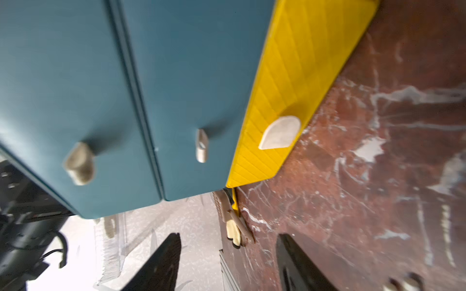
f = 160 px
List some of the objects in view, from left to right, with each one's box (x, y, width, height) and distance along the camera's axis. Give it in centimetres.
- blue drawer cabinet: [0, 0, 162, 218]; 8.1 cm
- blue drawer cabinet: [122, 0, 152, 200]; 9.3 cm

